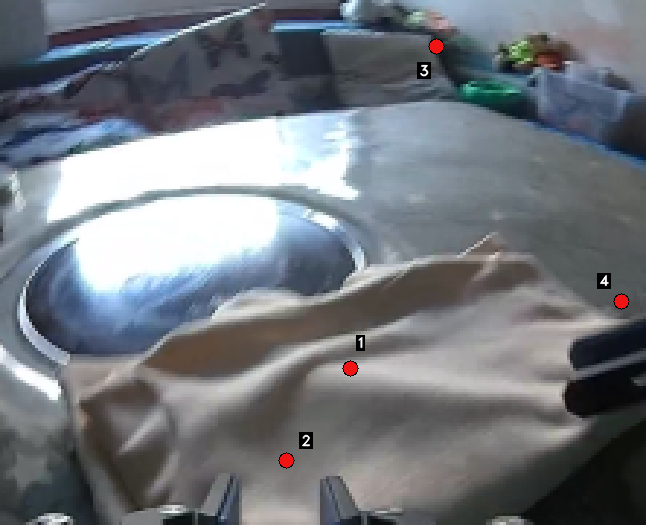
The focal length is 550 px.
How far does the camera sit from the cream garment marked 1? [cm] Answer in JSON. {"value_cm": 21.4}
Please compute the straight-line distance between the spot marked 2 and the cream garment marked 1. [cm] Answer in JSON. {"value_cm": 5.0}
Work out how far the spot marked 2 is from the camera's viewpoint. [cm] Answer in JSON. {"value_cm": 17.9}
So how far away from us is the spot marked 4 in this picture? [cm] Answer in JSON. {"value_cm": 34.0}
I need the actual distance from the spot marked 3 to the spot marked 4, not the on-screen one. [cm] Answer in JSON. {"value_cm": 263.7}
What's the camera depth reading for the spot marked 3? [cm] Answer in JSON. {"value_cm": 267.5}
